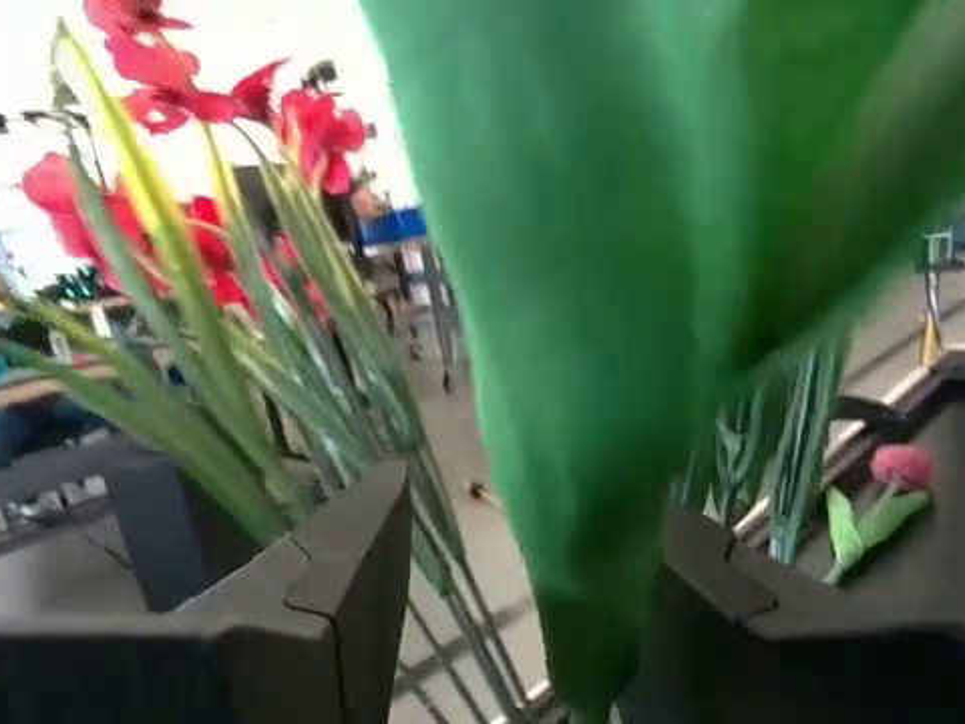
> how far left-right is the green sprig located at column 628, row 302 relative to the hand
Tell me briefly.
0.3 inches right, more or less.
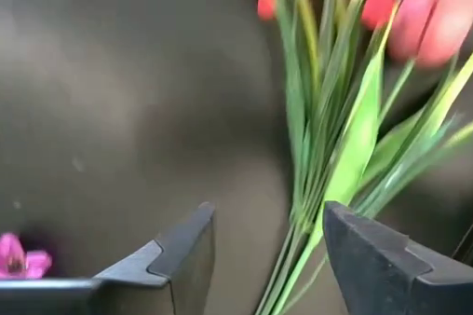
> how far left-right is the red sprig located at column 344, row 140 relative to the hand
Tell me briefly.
1.6 inches right, more or less.
